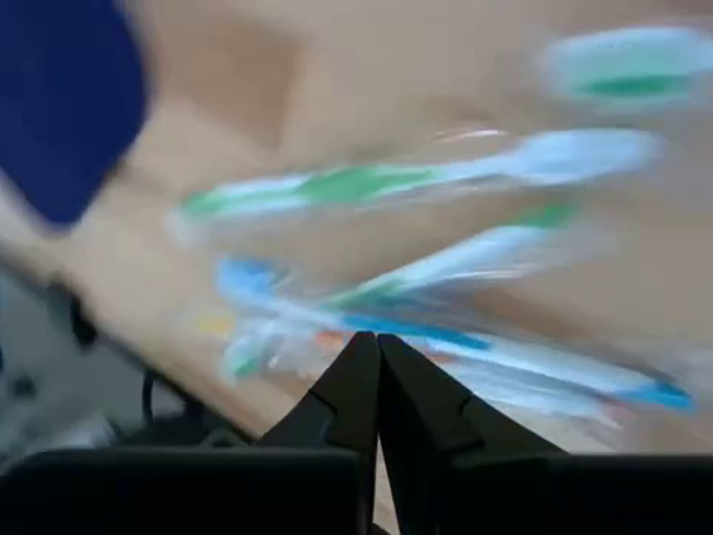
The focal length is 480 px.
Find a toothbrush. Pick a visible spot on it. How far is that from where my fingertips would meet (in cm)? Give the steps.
Where the fingertips would meet: pixel (378, 351), depth ~ 10.9 cm
Toothbrush: pixel (566, 156), depth ~ 13.7 cm
Forward = object depth - fingertip depth = 13.7 - 10.9 = 2.8 cm
Right of the fingertips ~ 5.7 cm
Down from the fingertips ~ -5.1 cm
Straight-line distance = sqrt(forward**2 + right**2 + down**2) = sqrt(2.8**2 + 5.7**2 + (-5.1)**2) = 8.1 cm
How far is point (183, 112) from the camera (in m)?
0.203
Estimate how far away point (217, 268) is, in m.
0.240
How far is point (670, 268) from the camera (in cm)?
13.6
